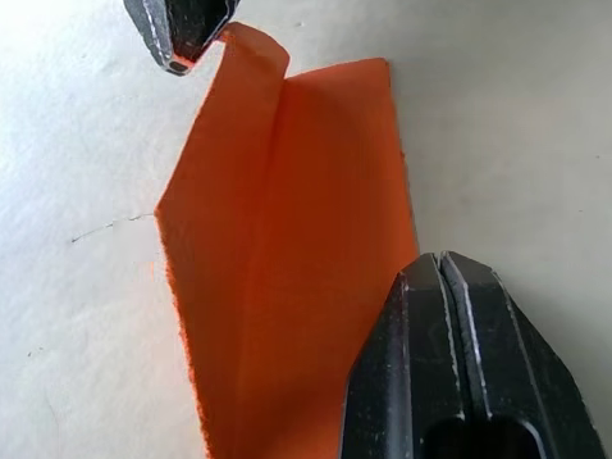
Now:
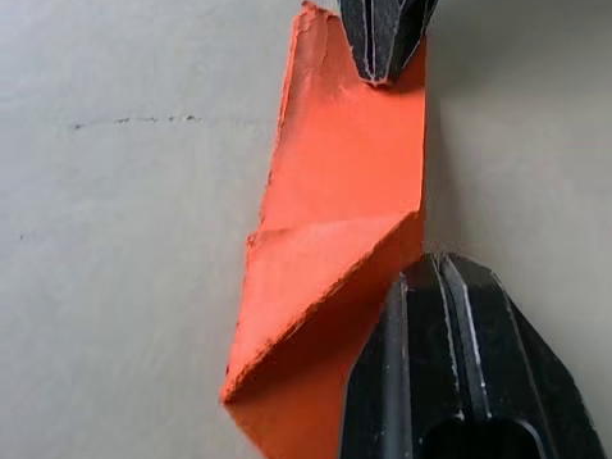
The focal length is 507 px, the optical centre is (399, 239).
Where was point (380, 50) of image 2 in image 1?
moved
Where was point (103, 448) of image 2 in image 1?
out of view
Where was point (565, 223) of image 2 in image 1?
[568, 218]
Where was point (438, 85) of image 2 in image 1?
[407, 111]
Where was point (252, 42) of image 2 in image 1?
hidden
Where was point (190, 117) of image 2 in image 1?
hidden
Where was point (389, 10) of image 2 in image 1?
moved
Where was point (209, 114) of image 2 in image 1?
hidden
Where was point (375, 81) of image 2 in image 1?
moved
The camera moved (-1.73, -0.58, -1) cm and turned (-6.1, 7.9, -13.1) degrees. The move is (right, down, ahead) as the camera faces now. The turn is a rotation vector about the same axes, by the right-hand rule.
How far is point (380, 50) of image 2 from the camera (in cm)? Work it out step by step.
Same point in image 1: it moved, so can't triangulate
Estimated depth ≈ 12.8 cm
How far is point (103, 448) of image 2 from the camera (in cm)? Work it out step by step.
Same point in image 1: out of view, so can't triangulate
Estimated depth ≈ 9.3 cm
